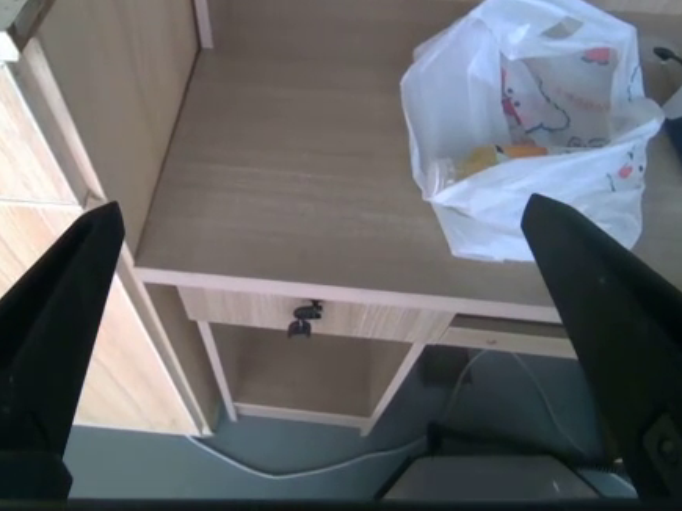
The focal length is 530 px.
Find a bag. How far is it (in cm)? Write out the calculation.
Pixel: (526, 79)
Opposite edges: (410, 136), (650, 101)
Apparent size = sqrt((650 - 410)^2 + (136 - 101)^2) = 243 px
True size ≈ 24.8 cm
Depth = focal length * true size / apparent size = 530 * 24.8 / 243 = 54.1 cm
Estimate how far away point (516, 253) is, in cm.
45.4
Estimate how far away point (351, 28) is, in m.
0.68
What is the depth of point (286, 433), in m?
1.05
